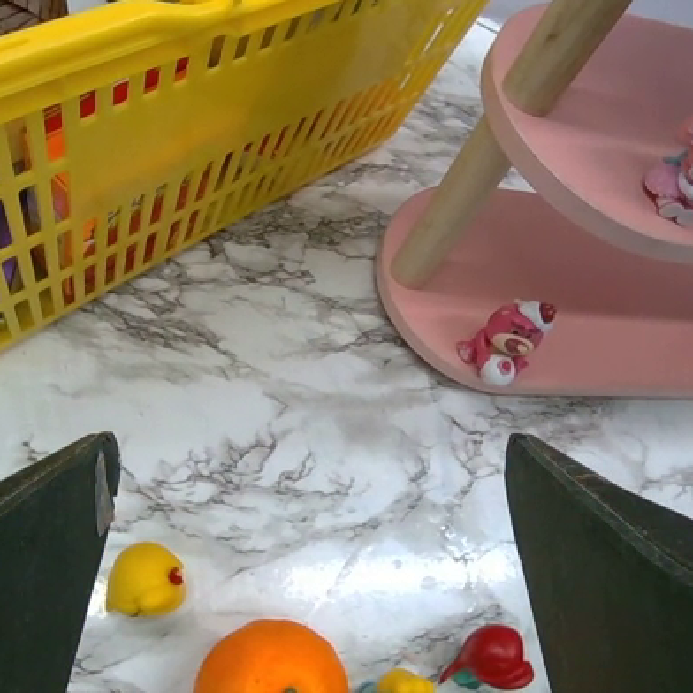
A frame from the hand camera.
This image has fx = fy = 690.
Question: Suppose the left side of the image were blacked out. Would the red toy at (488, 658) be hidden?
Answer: no

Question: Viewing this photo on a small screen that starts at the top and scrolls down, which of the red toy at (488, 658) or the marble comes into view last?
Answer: the red toy

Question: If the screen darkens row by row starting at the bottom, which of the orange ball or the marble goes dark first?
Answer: the orange ball

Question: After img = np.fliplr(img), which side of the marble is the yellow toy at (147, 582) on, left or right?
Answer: right

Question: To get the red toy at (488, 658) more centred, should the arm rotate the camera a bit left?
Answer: no

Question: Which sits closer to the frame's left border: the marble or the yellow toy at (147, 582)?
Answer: the yellow toy

